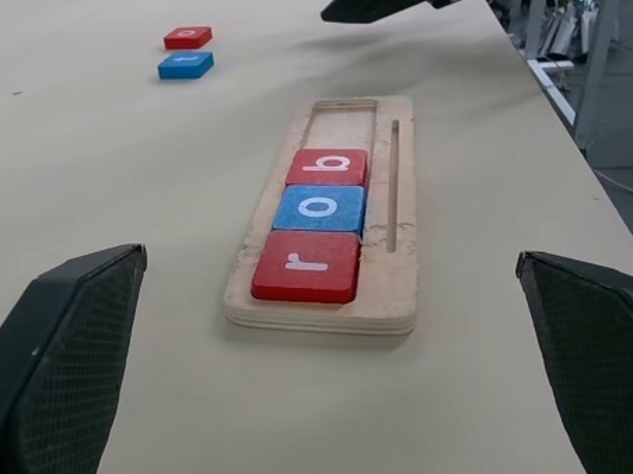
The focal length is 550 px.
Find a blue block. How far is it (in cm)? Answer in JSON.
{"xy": [310, 207], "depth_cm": 19.7}
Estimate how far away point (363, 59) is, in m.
0.352
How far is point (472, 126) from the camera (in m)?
0.266
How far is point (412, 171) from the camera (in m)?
0.221
